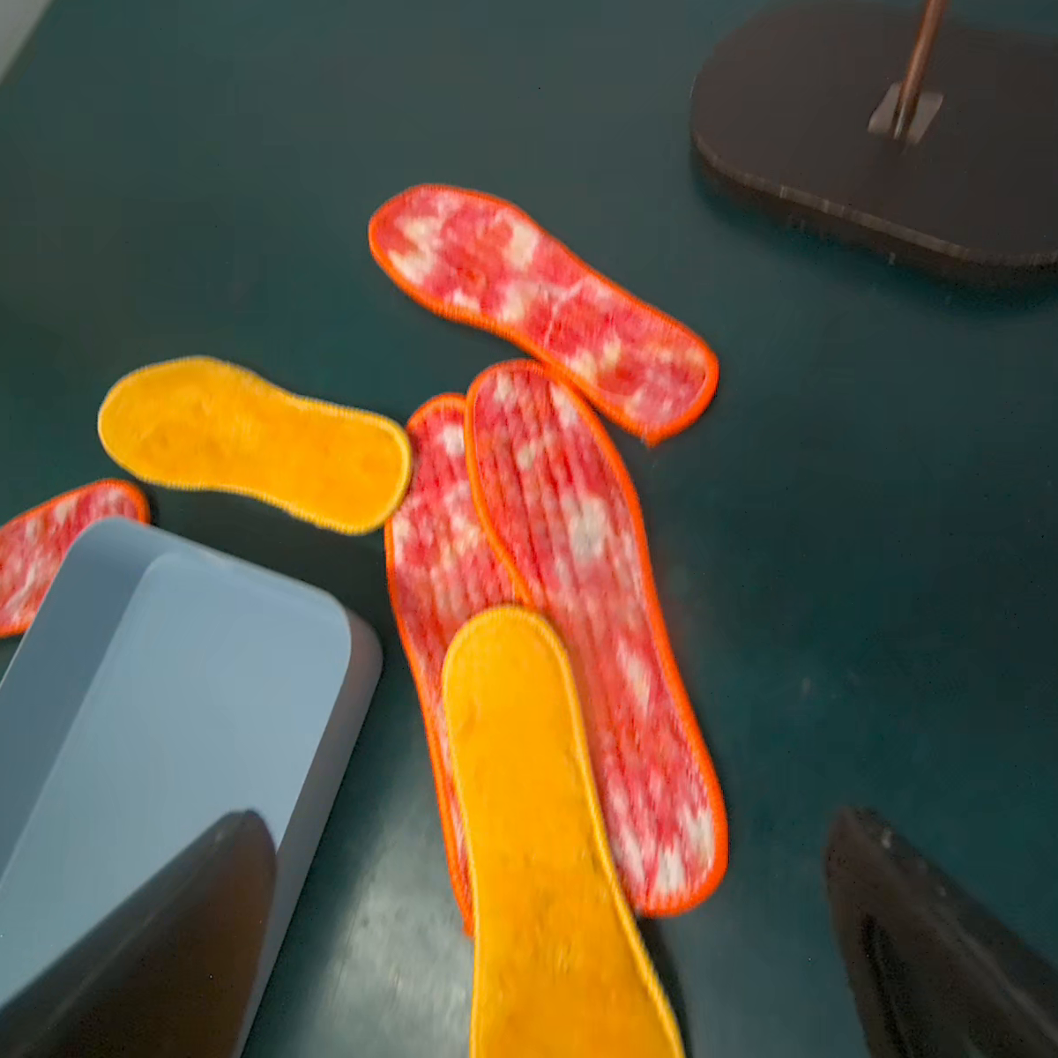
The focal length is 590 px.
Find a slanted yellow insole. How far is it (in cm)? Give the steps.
Pixel: (196, 424)
Edges: (242, 493), (270, 383)
Span in the image = √((270 − 242)² + (493 − 383)²) = 114 px
Physical span ≈ 6.6 cm
Distance = focal length × physical span / span in the image = 590 × 6.6 / 114 = 34.2 cm
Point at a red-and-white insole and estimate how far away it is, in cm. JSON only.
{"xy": [460, 248], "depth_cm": 36.3}
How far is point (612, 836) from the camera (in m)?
0.239
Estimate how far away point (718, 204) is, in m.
0.337
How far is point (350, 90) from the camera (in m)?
0.453
